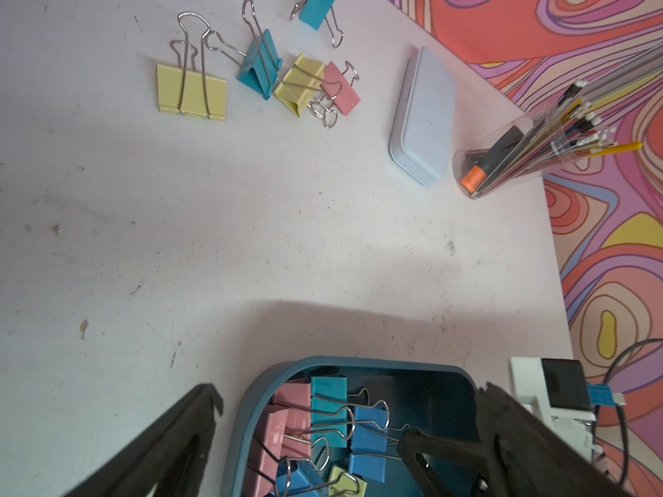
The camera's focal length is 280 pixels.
Along the camera's viewing axis, the surface at 383,418 is 26 cm out.
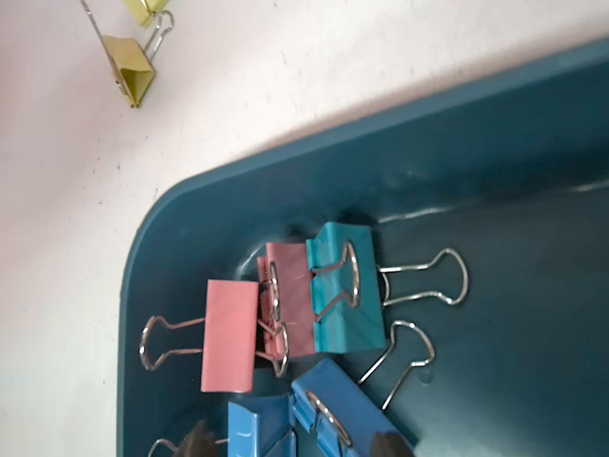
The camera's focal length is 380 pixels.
Along the camera's viewing axis, the surface at 103,286 is 31 cm out.
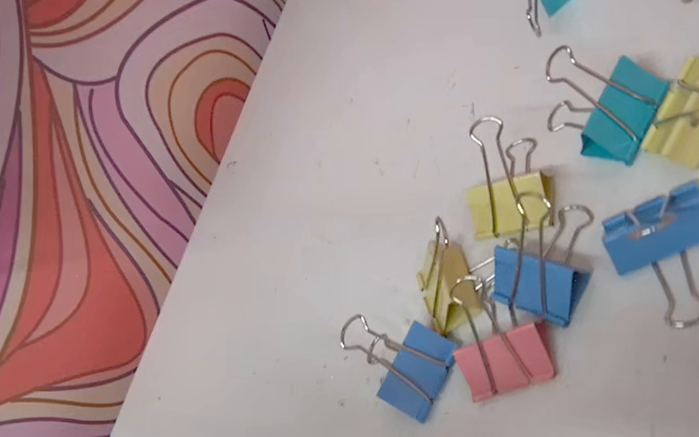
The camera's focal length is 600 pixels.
Along the camera's viewing axis, the surface at 431,378 is 36 cm out.
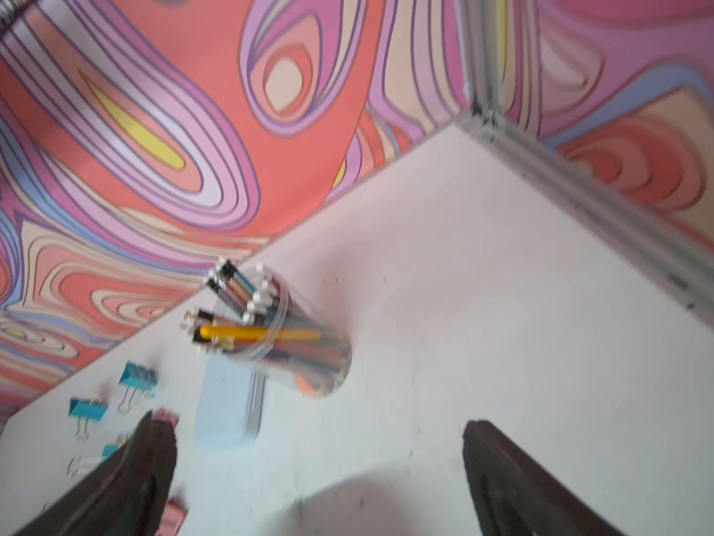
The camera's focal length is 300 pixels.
Along the camera's viewing axis, the surface at 10,148 is 35 cm out.
